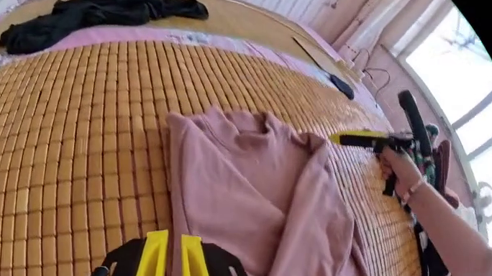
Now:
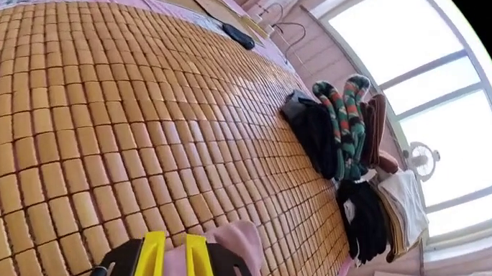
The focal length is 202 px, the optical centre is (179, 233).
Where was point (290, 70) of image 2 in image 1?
[380, 114]
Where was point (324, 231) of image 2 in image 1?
[401, 255]
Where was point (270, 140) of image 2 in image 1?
[371, 178]
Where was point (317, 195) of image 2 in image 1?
[400, 223]
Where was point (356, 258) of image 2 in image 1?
out of view
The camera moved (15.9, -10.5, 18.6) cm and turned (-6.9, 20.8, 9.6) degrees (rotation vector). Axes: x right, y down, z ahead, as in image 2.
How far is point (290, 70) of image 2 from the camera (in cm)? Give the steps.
In image 1: (380, 114)
Lens distortion: too large to triangulate
Estimated depth ≈ 70.7 cm
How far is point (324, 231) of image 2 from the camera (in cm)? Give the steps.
In image 1: (401, 255)
Lens distortion: too large to triangulate
Estimated depth ≈ 42.9 cm
